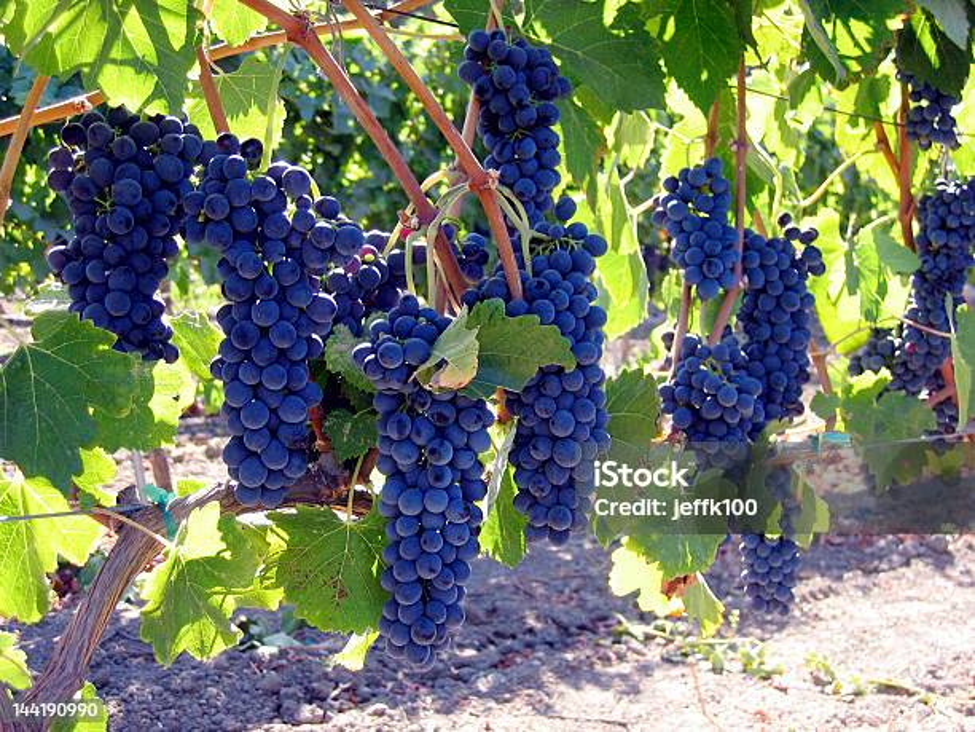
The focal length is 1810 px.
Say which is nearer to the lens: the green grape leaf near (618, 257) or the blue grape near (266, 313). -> the blue grape
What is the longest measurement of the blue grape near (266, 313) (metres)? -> ~0.19 metres
